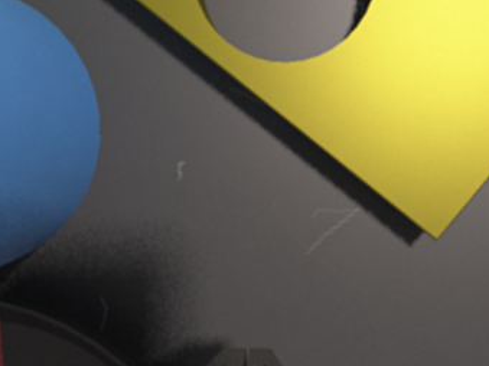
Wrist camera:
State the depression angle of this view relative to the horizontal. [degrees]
82
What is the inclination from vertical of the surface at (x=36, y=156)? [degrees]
0
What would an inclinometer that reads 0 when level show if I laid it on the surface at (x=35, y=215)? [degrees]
90
